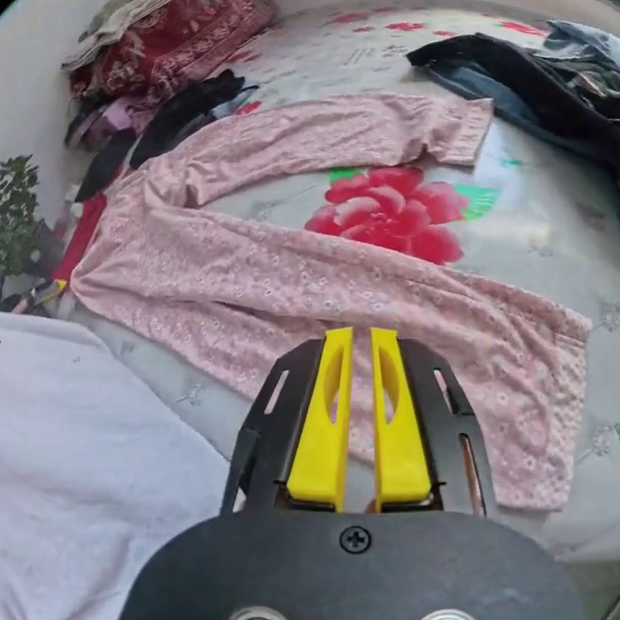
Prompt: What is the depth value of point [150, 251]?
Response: Roughly 45.5 cm from the viewpoint.

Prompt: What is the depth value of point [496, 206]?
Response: Roughly 24.8 cm from the viewpoint.

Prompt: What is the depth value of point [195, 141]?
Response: Roughly 54.8 cm from the viewpoint.

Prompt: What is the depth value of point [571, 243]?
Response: Roughly 20.1 cm from the viewpoint.

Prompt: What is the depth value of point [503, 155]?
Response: Roughly 26.9 cm from the viewpoint.

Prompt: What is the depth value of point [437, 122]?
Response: Roughly 29.0 cm from the viewpoint.

